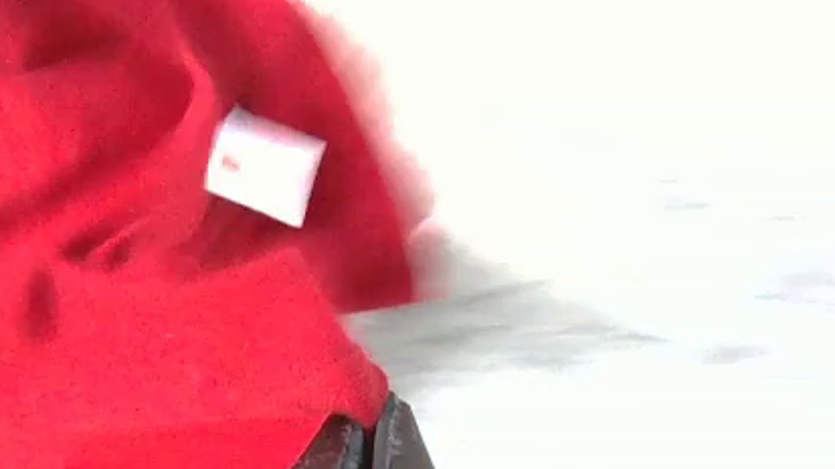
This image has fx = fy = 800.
How wide does the white label measure, in metres? Roughly is fine. Just the number. If something is missing from the image, reply "None".
Answer:
0.03
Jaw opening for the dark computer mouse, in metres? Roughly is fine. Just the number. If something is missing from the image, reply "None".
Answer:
None
